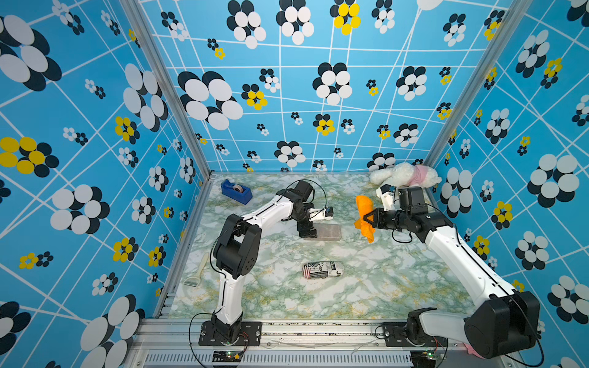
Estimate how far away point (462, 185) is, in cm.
98.1
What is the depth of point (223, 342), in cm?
68.8
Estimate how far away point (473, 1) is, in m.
0.71
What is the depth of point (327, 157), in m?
1.20
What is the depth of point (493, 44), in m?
0.77
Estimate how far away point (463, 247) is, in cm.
49.7
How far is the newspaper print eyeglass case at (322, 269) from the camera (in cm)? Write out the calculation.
Physical size ≈ 15.5 cm
Edge pixels: (302, 271), (342, 267)
Size in the image = √((342 - 302)² + (271 - 267)²) = 40 px
Focal length ≈ 230 px
Depth = focal length · physical size / size in the image = 230 · 15.5 / 40 = 89.1 cm
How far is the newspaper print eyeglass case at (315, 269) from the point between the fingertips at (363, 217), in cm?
26.9
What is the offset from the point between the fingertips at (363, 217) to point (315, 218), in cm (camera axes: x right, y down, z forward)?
-17.5, 0.5, 1.2
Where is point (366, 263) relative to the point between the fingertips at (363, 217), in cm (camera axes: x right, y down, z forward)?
3.6, 19.4, 9.1
